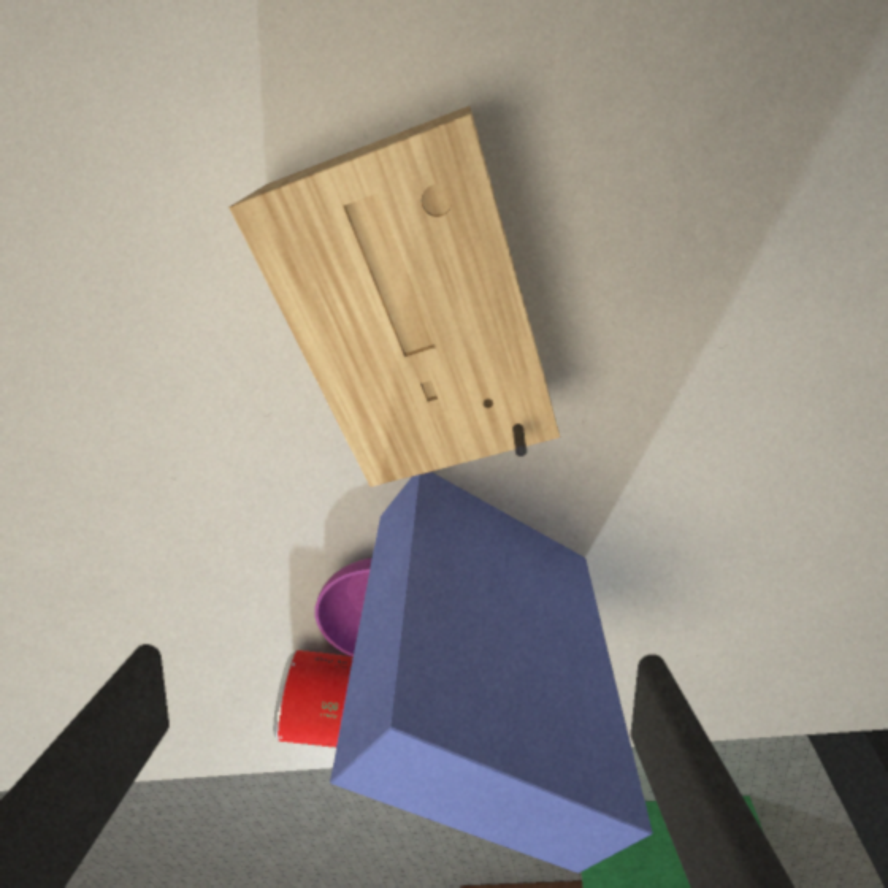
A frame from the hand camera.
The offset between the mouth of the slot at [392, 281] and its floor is 0.005 m.
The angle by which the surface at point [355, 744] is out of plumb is 0°.
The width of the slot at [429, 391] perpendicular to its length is 0.006 m.
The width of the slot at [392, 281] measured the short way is 0.018 m.
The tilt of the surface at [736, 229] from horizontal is 0°.
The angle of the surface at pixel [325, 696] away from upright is 31°.
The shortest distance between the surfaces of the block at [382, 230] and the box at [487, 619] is 0.033 m.
